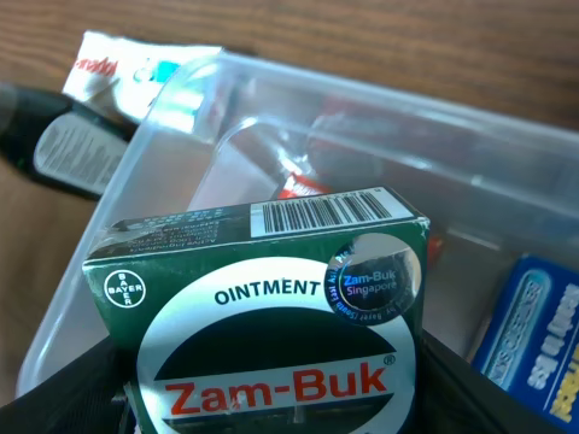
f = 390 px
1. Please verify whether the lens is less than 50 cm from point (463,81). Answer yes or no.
yes
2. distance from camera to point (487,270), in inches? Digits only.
6.7
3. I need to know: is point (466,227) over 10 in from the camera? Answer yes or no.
no
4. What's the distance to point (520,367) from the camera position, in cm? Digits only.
13.2
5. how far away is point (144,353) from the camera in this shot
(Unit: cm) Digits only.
7.2
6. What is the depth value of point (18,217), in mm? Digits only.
275
